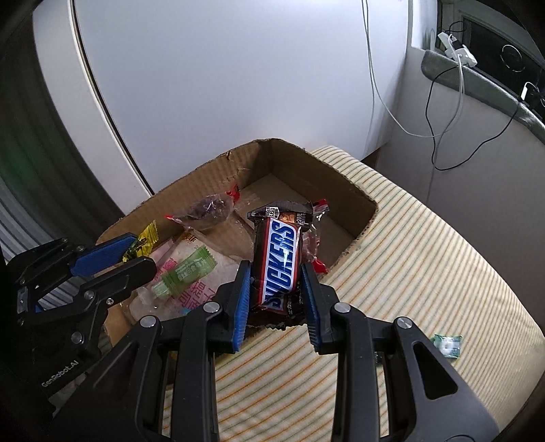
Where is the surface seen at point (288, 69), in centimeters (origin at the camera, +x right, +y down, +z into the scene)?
(1.9, -18.6, 22.2)

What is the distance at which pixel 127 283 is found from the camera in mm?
95

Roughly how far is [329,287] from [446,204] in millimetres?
619

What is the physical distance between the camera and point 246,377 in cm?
14.2

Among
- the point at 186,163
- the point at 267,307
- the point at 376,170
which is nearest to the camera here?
the point at 267,307

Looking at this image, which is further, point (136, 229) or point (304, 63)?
point (304, 63)

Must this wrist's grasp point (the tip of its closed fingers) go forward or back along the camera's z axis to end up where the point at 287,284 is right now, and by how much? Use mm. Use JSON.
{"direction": "back", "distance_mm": 24}

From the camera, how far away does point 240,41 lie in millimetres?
163

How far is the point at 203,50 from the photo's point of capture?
0.15 metres

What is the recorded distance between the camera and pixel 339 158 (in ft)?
1.02

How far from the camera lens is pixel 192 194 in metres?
0.23

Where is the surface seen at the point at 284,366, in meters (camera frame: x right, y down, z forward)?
(0.009, 0.132, 0.148)

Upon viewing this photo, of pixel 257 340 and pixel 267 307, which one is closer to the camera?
pixel 267 307

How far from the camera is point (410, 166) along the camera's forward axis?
1.736 ft

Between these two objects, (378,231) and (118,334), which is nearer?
(118,334)

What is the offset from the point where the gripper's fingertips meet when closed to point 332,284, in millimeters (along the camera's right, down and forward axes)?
(57, 32, 64)

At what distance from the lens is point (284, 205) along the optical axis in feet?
0.43

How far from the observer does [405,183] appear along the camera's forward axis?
575mm

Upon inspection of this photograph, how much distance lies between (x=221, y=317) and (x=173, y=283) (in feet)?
0.32

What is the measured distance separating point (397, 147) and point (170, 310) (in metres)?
0.67

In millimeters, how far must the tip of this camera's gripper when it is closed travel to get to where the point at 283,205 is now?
42

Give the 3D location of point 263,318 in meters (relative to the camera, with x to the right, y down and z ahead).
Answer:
(-0.005, 0.055, 0.101)

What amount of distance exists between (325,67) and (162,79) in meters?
0.23

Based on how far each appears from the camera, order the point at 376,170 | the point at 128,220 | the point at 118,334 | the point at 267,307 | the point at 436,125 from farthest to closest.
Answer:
the point at 376,170 → the point at 436,125 → the point at 128,220 → the point at 118,334 → the point at 267,307

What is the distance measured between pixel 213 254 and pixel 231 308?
97 millimetres

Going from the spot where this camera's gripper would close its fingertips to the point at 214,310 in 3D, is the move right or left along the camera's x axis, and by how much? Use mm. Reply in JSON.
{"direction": "left", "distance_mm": 25}

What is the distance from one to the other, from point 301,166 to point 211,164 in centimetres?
10.5
